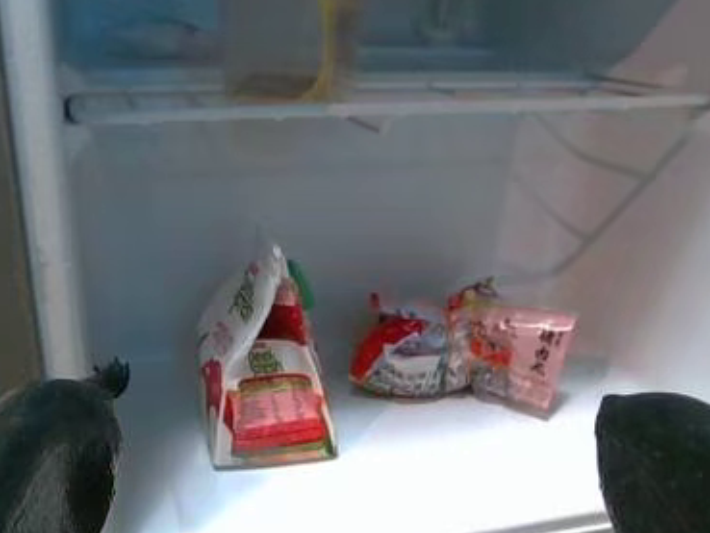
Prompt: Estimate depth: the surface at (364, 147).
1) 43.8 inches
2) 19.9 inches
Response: 2

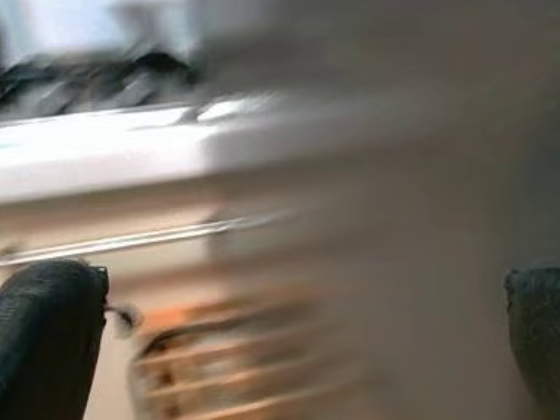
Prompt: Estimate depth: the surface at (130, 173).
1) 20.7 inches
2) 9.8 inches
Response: 1

